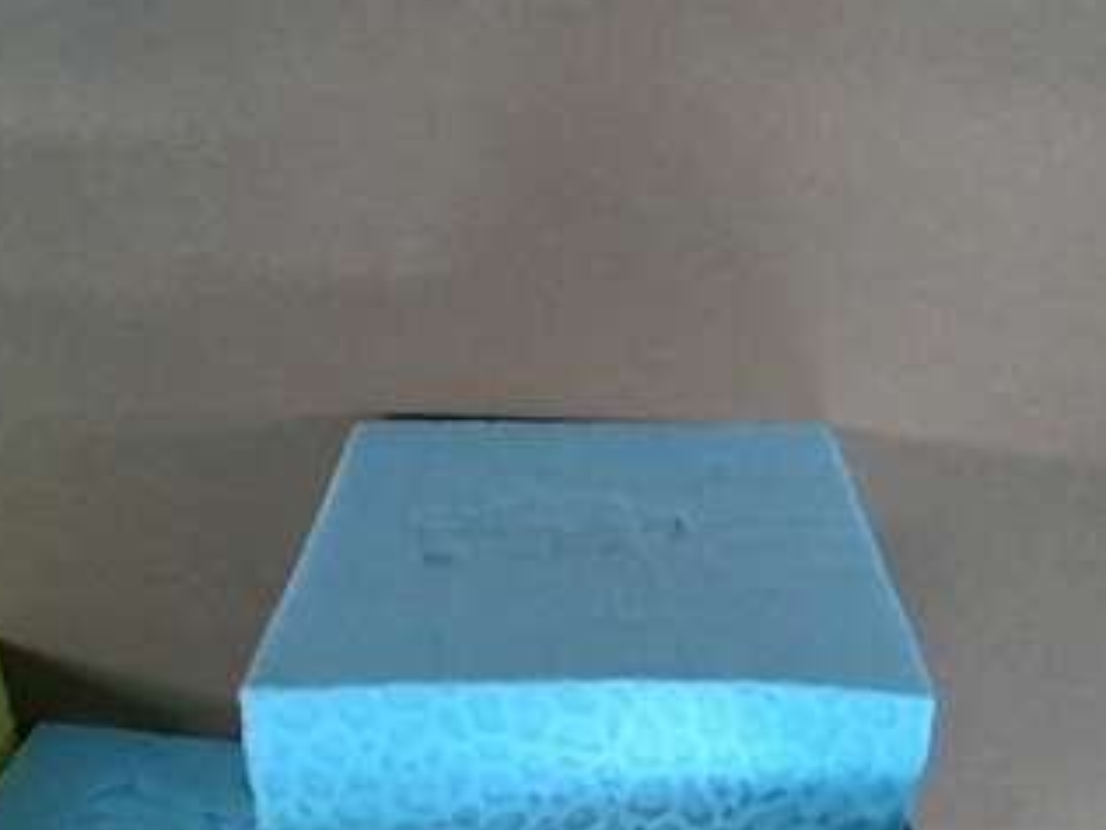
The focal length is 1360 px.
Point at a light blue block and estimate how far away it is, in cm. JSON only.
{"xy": [586, 702], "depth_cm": 11.5}
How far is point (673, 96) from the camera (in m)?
0.15
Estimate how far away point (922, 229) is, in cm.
15.9
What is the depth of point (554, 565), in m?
0.13
